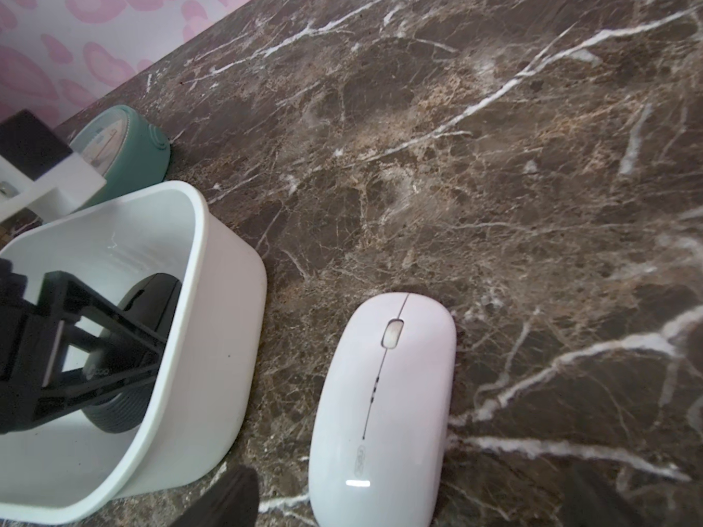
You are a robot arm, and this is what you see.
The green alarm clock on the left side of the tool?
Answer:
Yep.
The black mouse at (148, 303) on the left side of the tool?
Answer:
Yep.
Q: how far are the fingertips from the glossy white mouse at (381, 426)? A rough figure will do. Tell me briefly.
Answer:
Approximately 5 cm.
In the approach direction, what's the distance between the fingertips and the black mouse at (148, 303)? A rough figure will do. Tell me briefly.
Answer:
14 cm ahead.
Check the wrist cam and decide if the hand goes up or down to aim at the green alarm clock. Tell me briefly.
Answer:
Move the hand up.
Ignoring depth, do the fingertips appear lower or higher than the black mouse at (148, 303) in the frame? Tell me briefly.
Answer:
The fingertips are lower in the frame.
